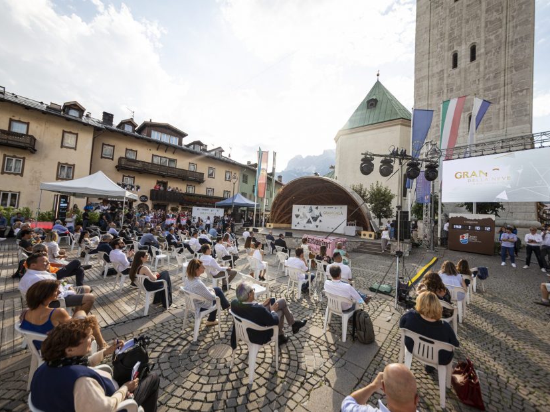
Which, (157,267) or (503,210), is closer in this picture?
(157,267)

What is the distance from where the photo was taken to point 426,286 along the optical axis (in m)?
4.10

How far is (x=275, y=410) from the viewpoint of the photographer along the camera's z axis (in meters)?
2.62

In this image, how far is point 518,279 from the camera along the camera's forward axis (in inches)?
336

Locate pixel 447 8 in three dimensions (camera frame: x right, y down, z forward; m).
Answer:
(17.23, -19.72, 22.24)

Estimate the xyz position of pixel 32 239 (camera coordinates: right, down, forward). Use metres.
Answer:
(-7.35, 1.03, 6.73)

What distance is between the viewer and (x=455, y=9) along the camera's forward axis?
21.8 metres

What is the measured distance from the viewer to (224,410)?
2605 millimetres

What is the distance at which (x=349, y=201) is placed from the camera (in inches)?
885

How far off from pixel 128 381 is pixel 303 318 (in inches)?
143

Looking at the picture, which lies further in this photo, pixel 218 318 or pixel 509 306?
pixel 509 306

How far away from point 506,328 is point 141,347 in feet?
23.1

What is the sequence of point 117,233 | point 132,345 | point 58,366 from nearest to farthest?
point 58,366
point 132,345
point 117,233

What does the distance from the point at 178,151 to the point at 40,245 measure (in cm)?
2438

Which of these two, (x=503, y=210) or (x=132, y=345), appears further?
(x=503, y=210)

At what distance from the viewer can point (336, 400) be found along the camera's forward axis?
9.21ft

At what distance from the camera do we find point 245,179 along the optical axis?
35.4 m

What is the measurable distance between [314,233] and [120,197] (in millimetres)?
15771

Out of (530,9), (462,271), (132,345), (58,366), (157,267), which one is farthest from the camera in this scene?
(530,9)

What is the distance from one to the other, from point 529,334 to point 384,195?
1841 centimetres

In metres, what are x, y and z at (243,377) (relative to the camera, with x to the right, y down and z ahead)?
(-0.45, 2.42, 3.14)

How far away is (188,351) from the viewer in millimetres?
3593

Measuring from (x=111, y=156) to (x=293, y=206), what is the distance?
19.4 meters
